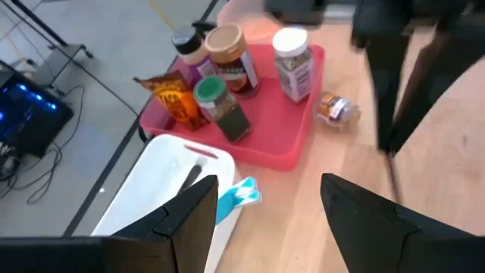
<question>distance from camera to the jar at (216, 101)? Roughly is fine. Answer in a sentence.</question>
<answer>The distance from the camera to the jar at (216, 101) is 31 centimetres.</answer>
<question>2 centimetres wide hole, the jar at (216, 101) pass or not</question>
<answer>no</answer>
